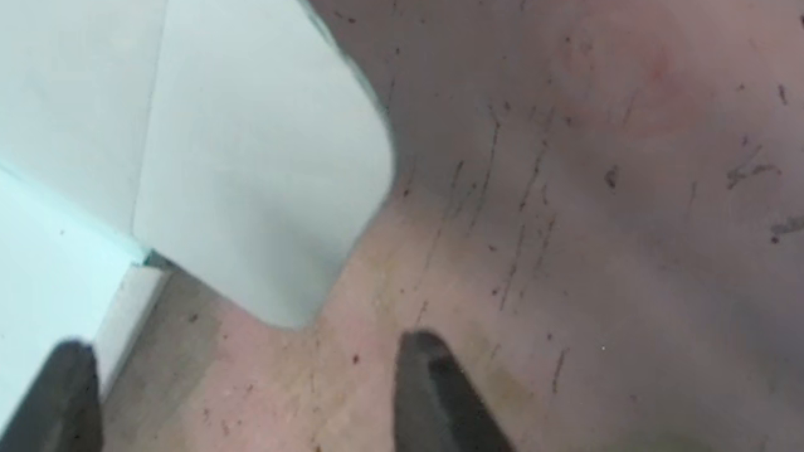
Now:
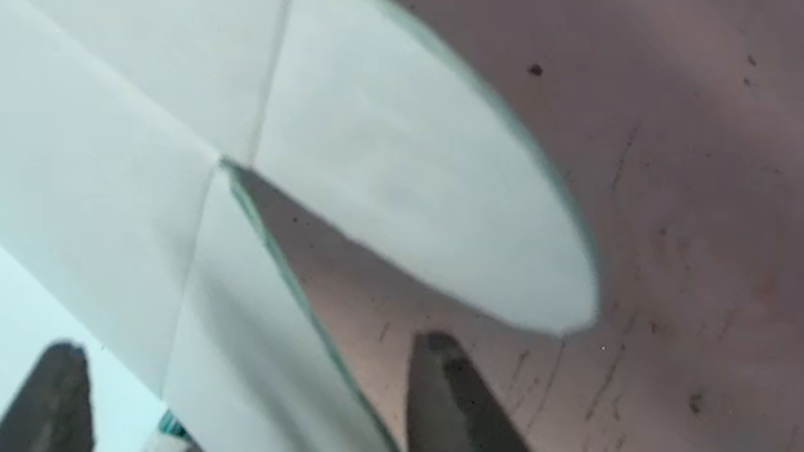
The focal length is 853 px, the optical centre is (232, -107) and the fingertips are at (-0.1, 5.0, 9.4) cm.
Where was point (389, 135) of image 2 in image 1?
out of view
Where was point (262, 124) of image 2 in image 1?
out of view
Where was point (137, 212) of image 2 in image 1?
out of view
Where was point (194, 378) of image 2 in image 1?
[167, 176]
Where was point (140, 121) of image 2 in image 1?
out of view
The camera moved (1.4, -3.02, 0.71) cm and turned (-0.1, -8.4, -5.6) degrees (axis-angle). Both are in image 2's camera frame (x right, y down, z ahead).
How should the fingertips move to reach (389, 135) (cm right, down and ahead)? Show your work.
Match in image 1: out of view, so can't triangulate
Estimated depth ≈ 7.5 cm
Right of the camera = (x - centre x) * depth / focal length = (389 - 232) * 7.5 / 853 = 1.4 cm
Down from the camera = (y - centre y) * depth / focal length = (135 - (-107)) * 7.5 / 853 = 2.1 cm
Offset = (right, down, depth) - fingertips = (1.4, 2.1, 7.5) - (-0.1, 5.0, 9.4) = (1.5, -2.9, -1.9) cm
If I closed now, would that point be between the fingertips? no
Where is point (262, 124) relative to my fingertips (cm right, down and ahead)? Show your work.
Match in image 1: out of view, so can't triangulate
Estimated depth ≈ 8.4 cm
Right of the camera ≈ 0.3 cm
Down from the camera ≈ 2.1 cm
Offset = (right, down, depth) - fingertips = (0.3, 2.1, 8.4) - (-0.1, 5.0, 9.4) = (0.4, -2.9, -1.0) cm
If I closed now, would that point be between the fingertips? no
